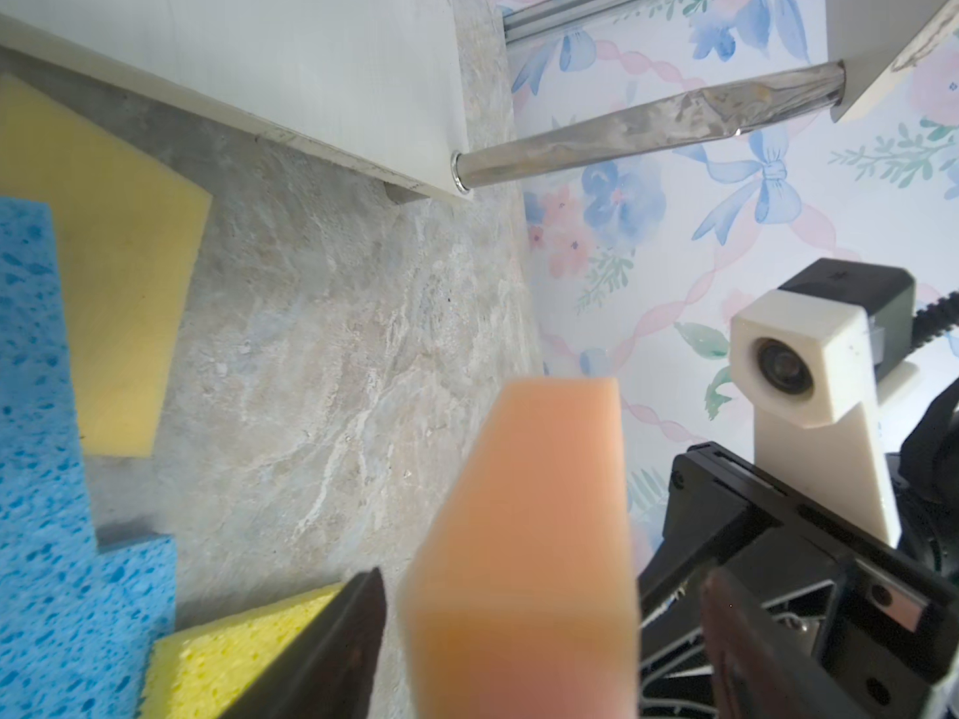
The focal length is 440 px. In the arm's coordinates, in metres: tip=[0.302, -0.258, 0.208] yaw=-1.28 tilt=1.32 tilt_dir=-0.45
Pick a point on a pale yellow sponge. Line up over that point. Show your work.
Pale yellow sponge: pixel (209, 660)
Spot straight below the gripper: (95, 568)
Gap right in the image ≈ 0.058 m
Gap up in the image ≈ -0.041 m
Image right, in the arm's axes = (cos(yaw), sin(yaw)) = (cos(-1.28), sin(-1.28)) = (0.287, -0.958)
Image up, in the arm's axes = (-sin(yaw), cos(yaw)) = (0.958, 0.287)
Move = gap right × image right + gap up × image up = 0.058 × (0.287, -0.958) + (-0.041) × (0.958, 0.287) = (-0.023, -0.067) m
Goal = tip + move = (0.302, -0.258) + (-0.023, -0.067) = (0.279, -0.325) m
Distance to move = √((-0.023)² + (-0.067)²) = 0.071 m
Lined up before moving (within 0.02 m)? 0.071 ≥ 0.02, so no
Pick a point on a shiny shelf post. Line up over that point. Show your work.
Shiny shelf post: pixel (726, 110)
Spot straight below the gripper: (95, 568)
Gap right in the image ≈ 0.156 m
Gap up in the image ≈ 0.243 m
Image right, in the arm's axes = (cos(yaw), sin(yaw)) = (cos(-1.28), sin(-1.28)) = (0.287, -0.958)
Image up, in the arm's axes = (-sin(yaw), cos(yaw)) = (0.958, 0.287)
Move = gap right × image right + gap up × image up = 0.156 × (0.287, -0.958) + 0.243 × (0.958, 0.287) = (0.278, -0.080) m
Goal = tip + move = (0.302, -0.258) + (0.278, -0.080) = (0.580, -0.338) m
Distance to move = √(0.278² + (-0.080)²) = 0.289 m
Lined up before moving (within 0.02 m)? 0.289 ≥ 0.02, so no
